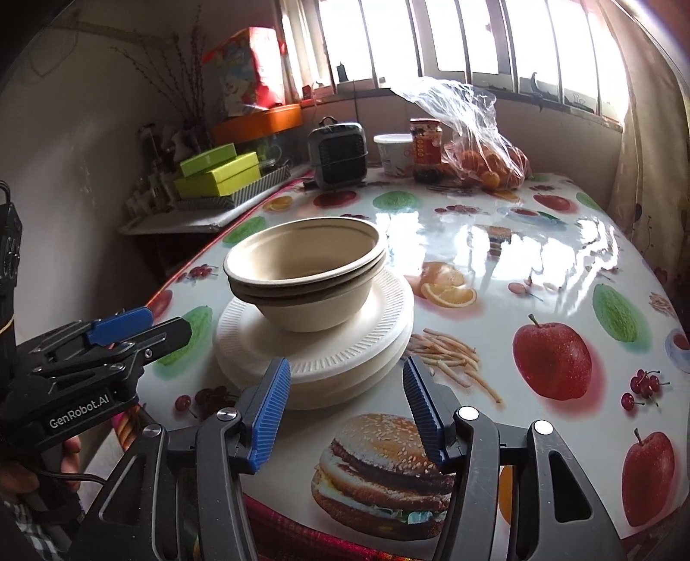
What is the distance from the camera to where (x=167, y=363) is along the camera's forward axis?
0.23m

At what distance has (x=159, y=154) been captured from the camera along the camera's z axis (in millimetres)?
812

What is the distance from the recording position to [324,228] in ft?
0.83

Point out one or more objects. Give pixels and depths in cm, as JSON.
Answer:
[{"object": "plates", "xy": [379, 302], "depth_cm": 22.3}, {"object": "bowls", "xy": [302, 259], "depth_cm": 25.5}]

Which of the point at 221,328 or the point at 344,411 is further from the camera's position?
the point at 221,328

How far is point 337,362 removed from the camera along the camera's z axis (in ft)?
0.53

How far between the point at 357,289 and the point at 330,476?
0.404ft

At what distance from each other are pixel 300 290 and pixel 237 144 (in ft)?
2.53

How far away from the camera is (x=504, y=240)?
0.30 meters

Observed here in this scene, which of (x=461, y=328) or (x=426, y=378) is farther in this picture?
(x=461, y=328)

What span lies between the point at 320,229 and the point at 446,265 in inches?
5.59

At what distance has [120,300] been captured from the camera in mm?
838

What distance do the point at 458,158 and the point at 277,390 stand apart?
0.55 metres

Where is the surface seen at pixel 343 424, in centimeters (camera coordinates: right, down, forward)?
(-0.1, 8.9, 16.3)

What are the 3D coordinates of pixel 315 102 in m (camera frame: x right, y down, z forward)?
(-0.096, -0.626, 0.704)

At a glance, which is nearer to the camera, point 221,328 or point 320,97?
point 221,328

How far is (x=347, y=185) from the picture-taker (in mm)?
532

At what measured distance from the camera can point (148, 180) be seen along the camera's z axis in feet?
2.48
